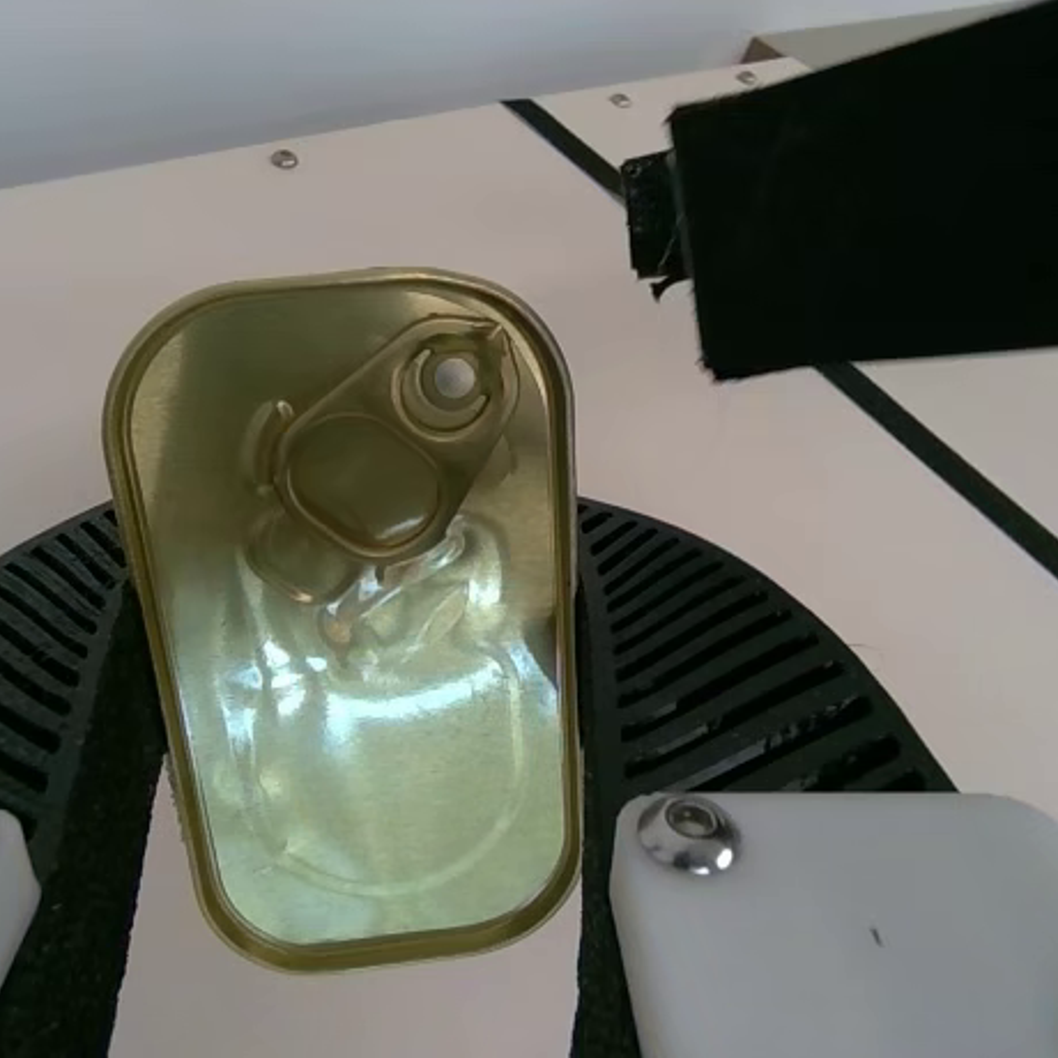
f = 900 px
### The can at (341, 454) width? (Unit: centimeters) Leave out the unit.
5

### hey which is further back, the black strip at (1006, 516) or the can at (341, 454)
black strip

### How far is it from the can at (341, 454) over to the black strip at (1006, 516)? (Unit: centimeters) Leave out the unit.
42

